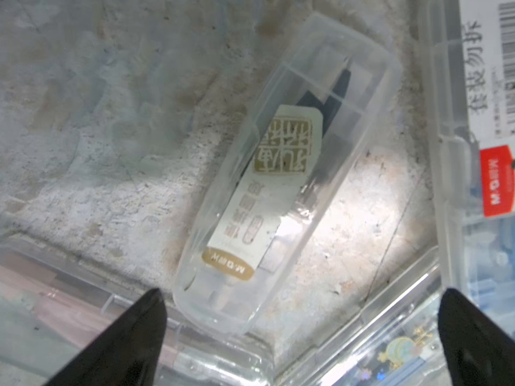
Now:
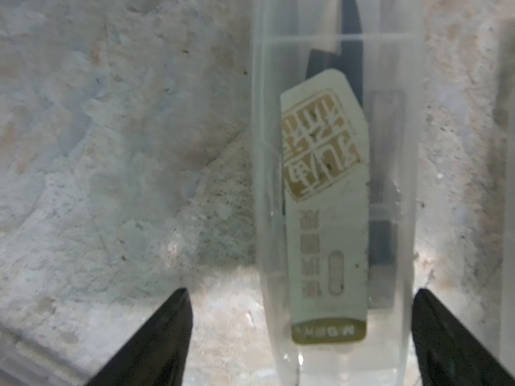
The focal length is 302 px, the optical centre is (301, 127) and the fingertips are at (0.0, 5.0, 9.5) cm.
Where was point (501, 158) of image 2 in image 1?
[421, 65]
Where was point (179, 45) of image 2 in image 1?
[160, 13]
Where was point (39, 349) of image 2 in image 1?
[95, 263]
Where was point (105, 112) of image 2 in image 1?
[115, 74]
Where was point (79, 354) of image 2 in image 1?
[125, 264]
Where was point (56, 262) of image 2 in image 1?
[97, 195]
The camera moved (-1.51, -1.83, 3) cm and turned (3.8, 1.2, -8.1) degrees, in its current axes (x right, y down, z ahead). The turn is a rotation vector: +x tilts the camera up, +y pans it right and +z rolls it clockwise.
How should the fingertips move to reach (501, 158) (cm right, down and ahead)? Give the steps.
Match in image 1: (421, 65)
Lens distortion: small
With the camera's turn undone = (421, 65) rotated by (-3.8, -1.2, 8.1) degrees = (419, 103)
Shift in x = 419 - 501 = -82 px
Pixels from centre = 419 - 301 = 118 px
Depth = (focal length * move right - pixels from centre * move ahead) / shift = (302 * (-1.51) - 118 * 3) / (-82) = (-456.02 - 354) / (-82) = -810.02 / (-82) = 9.9 cm
Right of the camera = (x - centre x) * depth / focal length = (501 - 301) * 9.9 / 302 = 6.6 cm
Down from the camera = (y - centre y) * depth / focal length = (158 - 127) * 9.9 / 302 = 1.0 cm
Offset = (right, down, depth) - fingertips = (6.6, 1.0, 9.9) - (0.0, 5.0, 9.5) = (6.6, -4.0, 0.4) cm
Between the fingers? no
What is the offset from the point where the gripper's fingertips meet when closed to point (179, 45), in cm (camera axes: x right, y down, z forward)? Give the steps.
Match in image 1: (160, 13)
Lens distortion: small, but non-square pixels can throw off triangulation
Depth by eye: about 8.8 cm
Right of the camera = (x - centre x) * depth / focal length = (179 - 301) * 8.8 / 302 = -3.6 cm
Down from the camera = (y - centre y) * depth / focal length = (45 - 127) * 8.8 / 302 = -2.4 cm
Offset = (right, down, depth) - fingertips = (-3.6, -2.4, 8.8) - (0.0, 5.0, 9.5) = (-3.6, -7.4, -0.7) cm
Between the fingers? no
